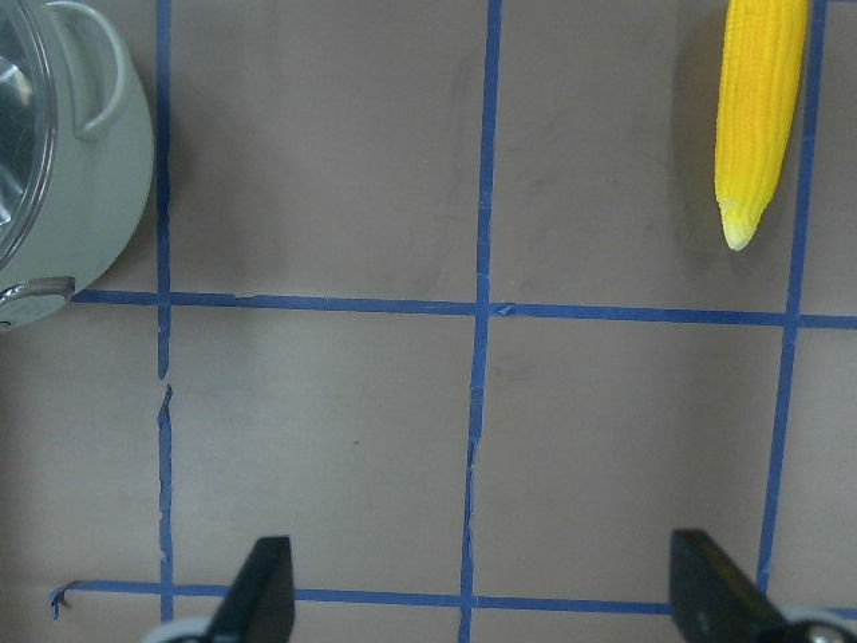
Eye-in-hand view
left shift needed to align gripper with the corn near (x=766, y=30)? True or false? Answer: False
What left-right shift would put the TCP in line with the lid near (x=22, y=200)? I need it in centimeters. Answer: Left 23.7 cm
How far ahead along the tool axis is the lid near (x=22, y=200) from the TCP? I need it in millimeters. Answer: ~187 mm
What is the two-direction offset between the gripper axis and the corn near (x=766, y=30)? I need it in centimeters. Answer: Right 20.8 cm; up 22.5 cm
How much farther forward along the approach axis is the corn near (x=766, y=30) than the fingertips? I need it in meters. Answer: ~0.277 m
